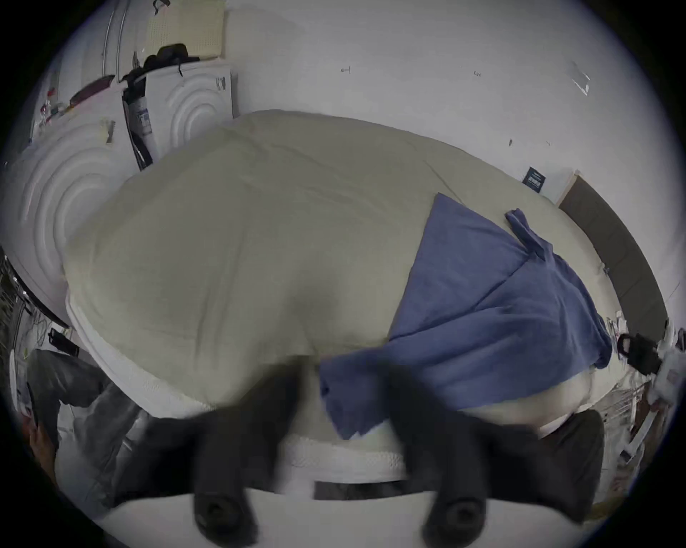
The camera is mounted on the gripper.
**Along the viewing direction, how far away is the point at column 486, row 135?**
~0.761 m.

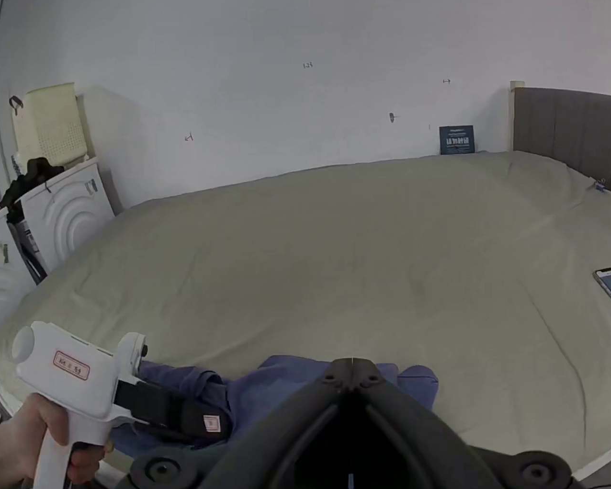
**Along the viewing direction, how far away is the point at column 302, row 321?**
~0.382 m.

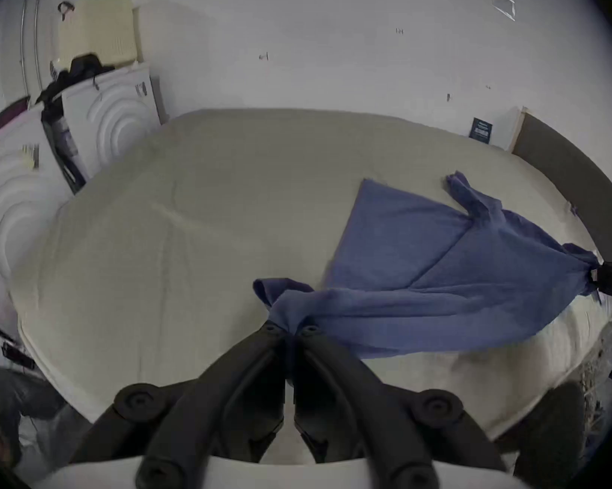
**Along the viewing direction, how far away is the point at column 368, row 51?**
~0.722 m.

